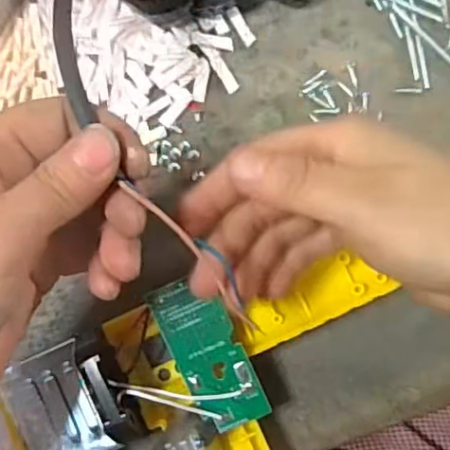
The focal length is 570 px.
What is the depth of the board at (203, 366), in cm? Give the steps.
Edge pixels: (176, 283), (240, 424)
Physical size: about 7.6 cm
Size in pixels = sqrt((240 - 176)^2 + (424 - 283)^2) = 155 px
Depth = focal length * physical size / size in pixels = 570 * 7.6 / 155 = 27.9 cm
